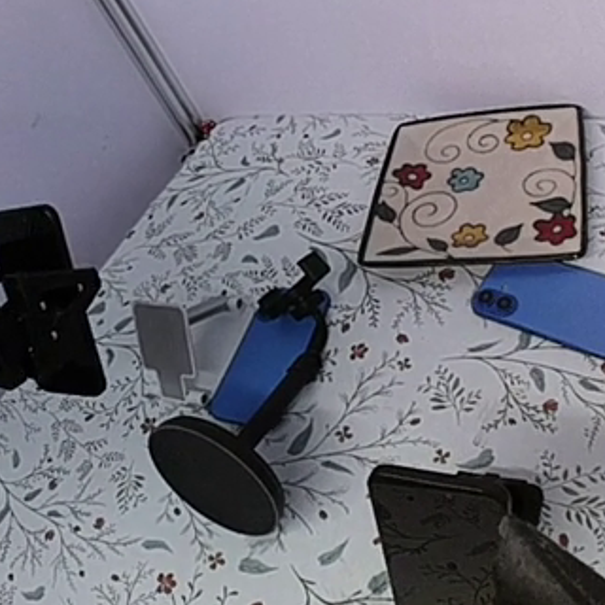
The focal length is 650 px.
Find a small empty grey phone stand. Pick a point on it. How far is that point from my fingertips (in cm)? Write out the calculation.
Where the fingertips would meet: at (220, 577), depth: about 9.3 cm
Small empty grey phone stand: at (174, 343), depth: about 55.5 cm
Forward = object depth - fingertip depth = 55.5 - 9.3 = 46.2 cm
Right of the fingertips: about -3.4 cm
Down from the fingertips: about 3.0 cm
Total distance = sqrt(forward^2 + right^2 + down^2) = sqrt(46.2^2 + (-3.4)^2 + 3.0^2) = 46.4 cm
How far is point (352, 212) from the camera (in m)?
0.664
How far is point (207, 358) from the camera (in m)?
0.608
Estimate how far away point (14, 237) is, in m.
0.435
